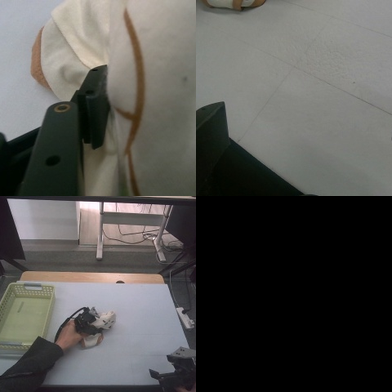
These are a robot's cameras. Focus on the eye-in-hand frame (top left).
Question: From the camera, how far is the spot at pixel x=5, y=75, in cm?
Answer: Roughly 14.2cm.

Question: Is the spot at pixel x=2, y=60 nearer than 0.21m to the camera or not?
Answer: Yes.

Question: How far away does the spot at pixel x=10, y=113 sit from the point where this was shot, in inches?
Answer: Roughly 5.2in.

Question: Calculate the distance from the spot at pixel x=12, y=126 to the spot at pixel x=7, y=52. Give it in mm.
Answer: Roughly 58mm.

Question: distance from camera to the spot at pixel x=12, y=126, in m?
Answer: Roughly 0.130m.

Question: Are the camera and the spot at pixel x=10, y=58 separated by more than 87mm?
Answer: Yes.

